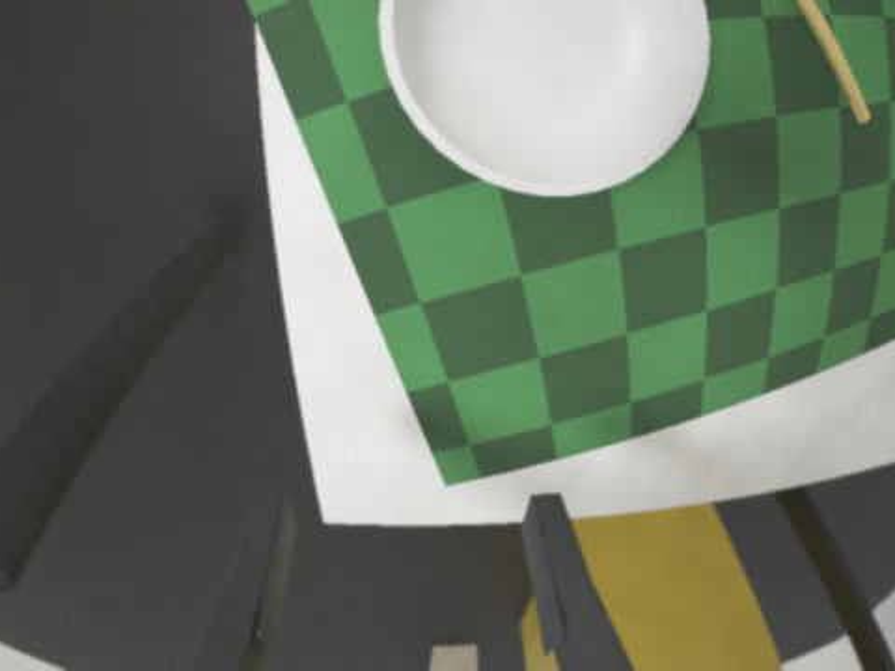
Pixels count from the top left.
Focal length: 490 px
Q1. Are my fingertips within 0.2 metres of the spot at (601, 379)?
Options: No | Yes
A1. Yes

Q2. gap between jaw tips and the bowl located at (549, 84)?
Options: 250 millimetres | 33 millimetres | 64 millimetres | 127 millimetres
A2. 127 millimetres

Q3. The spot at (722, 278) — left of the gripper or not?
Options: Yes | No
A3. No

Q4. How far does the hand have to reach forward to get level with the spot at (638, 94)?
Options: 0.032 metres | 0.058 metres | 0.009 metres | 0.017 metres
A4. 0.058 metres

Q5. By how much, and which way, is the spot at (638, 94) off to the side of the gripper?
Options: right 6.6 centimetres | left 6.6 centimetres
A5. right 6.6 centimetres

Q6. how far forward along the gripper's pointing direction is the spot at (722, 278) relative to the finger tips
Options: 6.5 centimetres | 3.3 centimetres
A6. 6.5 centimetres

